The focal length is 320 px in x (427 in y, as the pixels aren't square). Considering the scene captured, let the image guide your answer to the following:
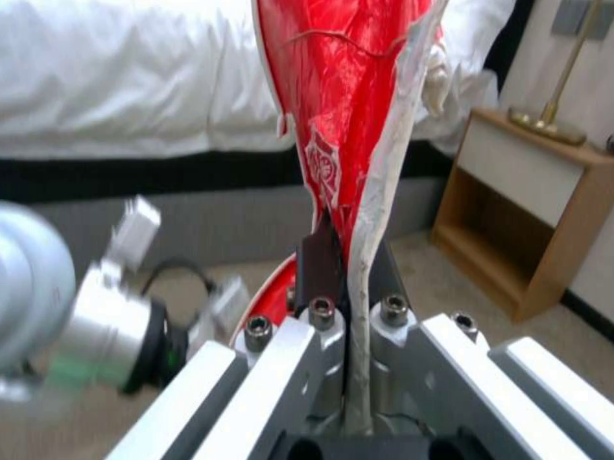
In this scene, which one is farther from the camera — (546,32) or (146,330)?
(546,32)

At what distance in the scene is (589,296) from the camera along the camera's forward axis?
1119mm

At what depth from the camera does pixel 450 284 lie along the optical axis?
1134 millimetres

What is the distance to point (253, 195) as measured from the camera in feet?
2.955

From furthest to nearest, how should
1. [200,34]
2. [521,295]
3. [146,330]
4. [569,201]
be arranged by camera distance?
[521,295] → [569,201] → [200,34] → [146,330]

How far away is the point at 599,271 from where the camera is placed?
3.589 feet

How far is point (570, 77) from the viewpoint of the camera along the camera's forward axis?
116.1 centimetres

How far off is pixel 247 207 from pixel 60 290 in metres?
0.668

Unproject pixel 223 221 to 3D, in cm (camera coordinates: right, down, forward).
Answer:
(-23.6, -1.9, 89.3)

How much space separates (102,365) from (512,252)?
137.7 centimetres

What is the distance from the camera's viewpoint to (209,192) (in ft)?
2.774

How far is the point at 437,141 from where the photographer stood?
1.181 m

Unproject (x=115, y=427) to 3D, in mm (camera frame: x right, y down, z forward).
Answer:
(-358, 277, 588)

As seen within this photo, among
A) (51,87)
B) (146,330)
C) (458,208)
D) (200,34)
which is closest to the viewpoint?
(146,330)

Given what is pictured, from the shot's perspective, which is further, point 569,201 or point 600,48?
point 600,48

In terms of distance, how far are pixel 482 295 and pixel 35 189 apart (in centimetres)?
130.6

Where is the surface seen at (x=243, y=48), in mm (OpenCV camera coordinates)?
(-144, -309, 715)

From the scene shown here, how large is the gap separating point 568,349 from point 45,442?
137.6cm

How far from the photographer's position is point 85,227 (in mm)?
754

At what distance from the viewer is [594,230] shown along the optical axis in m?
1.063

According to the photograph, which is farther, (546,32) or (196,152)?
(546,32)

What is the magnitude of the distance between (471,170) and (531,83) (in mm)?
427

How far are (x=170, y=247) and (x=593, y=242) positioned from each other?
140.5 cm
